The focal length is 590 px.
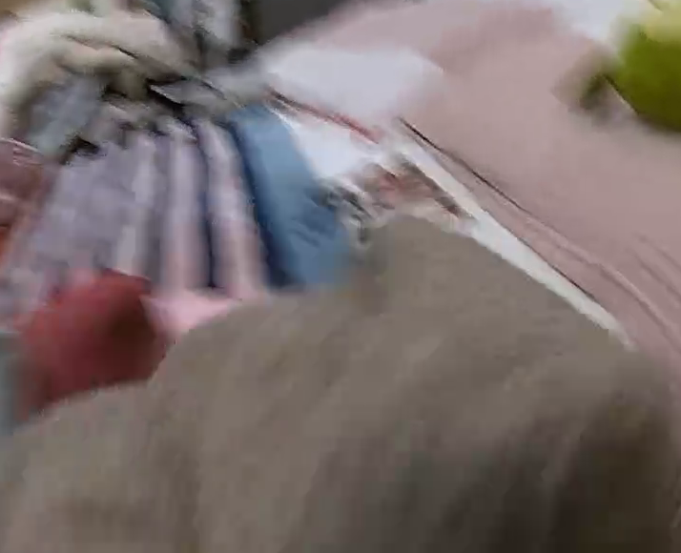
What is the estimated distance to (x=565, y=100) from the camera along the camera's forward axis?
0.56 metres

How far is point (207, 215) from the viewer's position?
68.5 centimetres

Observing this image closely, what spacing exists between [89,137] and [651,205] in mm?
1732

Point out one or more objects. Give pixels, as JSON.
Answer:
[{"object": "tan garment", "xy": [391, 490]}]

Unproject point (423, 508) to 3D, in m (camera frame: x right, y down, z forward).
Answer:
(0.009, 0.028, 0.066)

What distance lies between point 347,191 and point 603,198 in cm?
31.2

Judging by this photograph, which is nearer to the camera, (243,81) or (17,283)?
(17,283)

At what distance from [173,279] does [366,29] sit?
2.611ft

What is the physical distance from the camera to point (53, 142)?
161.8cm

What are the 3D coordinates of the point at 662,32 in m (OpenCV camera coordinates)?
(0.259, -0.230, 0.428)

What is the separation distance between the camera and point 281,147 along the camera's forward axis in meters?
0.87

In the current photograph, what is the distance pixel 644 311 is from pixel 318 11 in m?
1.32

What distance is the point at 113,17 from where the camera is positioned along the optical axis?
5.442 feet

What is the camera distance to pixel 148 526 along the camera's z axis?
12.5 cm

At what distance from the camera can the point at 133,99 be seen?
1.80 metres

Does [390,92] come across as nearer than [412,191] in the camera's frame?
No

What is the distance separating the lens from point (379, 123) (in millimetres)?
851

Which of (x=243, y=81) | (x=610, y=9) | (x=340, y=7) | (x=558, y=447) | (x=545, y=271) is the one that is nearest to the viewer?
(x=558, y=447)
